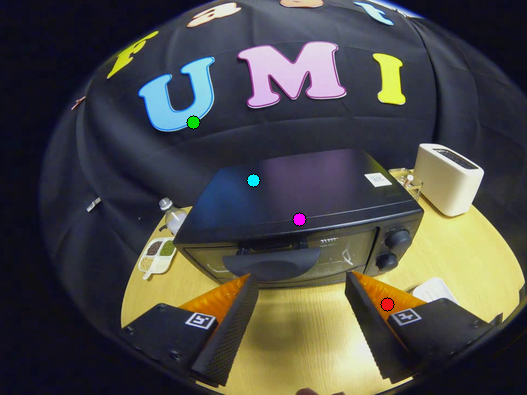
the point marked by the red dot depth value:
2.7in
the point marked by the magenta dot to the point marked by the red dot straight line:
5.0in
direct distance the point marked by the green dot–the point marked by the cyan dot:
20.6in
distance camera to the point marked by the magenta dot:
7.2in
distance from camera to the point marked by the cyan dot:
11.3in
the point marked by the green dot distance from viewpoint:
24.2in
